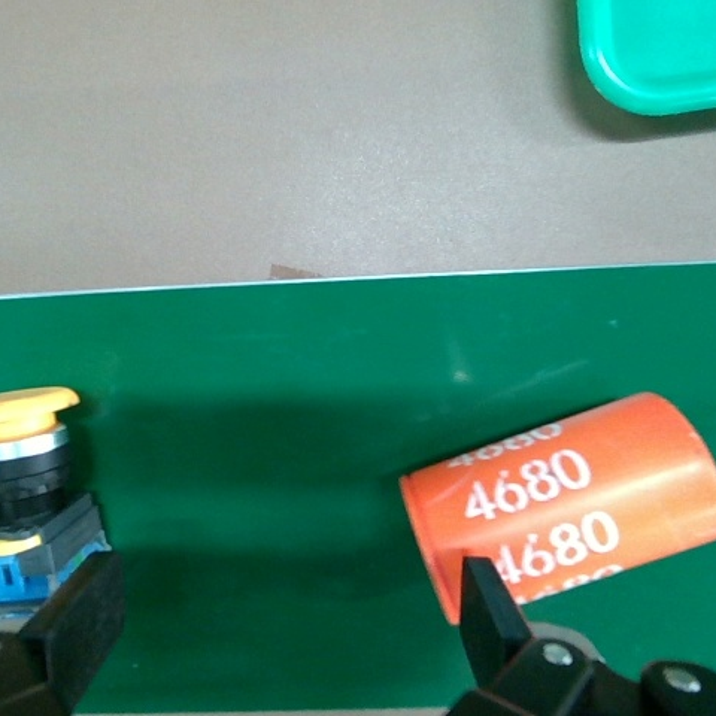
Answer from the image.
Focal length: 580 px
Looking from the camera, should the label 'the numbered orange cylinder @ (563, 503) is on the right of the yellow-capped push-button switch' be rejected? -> No.
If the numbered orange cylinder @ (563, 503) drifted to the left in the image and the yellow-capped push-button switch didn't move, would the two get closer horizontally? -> Yes.
